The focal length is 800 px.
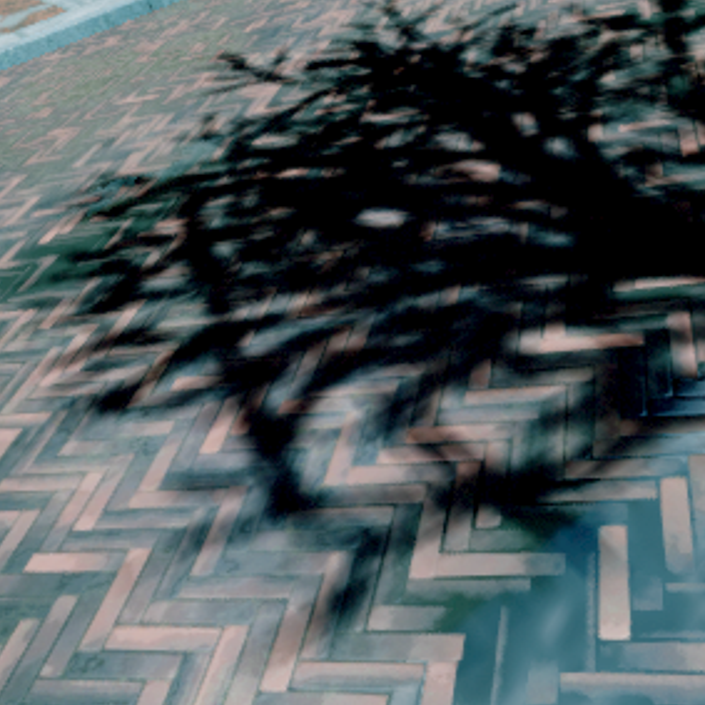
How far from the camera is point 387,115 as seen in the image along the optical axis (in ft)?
16.2

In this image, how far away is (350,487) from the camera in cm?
252

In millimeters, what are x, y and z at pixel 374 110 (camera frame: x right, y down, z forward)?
(174, -1482, 5060)

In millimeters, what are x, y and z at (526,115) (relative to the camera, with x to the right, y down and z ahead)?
(980, -1289, 4367)

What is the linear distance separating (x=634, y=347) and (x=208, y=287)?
204 centimetres

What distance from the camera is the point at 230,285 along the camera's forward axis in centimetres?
381

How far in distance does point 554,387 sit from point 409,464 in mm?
549

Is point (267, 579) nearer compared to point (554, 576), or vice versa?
point (554, 576)

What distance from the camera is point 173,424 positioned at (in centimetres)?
307

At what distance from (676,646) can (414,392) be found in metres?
1.29

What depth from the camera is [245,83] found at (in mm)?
6235

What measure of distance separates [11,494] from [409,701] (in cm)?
180

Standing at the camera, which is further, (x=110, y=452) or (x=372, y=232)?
(x=372, y=232)

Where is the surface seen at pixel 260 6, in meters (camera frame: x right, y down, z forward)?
(-0.82, -3.32, 8.12)

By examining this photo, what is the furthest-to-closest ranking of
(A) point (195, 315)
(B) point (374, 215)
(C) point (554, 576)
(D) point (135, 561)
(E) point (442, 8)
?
(E) point (442, 8) > (B) point (374, 215) > (A) point (195, 315) > (D) point (135, 561) > (C) point (554, 576)

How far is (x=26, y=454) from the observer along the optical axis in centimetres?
320

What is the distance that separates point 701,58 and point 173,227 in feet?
10.0

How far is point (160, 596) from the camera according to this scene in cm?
240

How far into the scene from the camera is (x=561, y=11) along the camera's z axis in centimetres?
561

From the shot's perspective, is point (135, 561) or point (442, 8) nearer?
point (135, 561)

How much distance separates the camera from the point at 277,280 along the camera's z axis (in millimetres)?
3715

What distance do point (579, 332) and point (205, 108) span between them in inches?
160

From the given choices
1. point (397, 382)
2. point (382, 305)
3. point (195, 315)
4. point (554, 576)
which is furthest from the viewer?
point (195, 315)
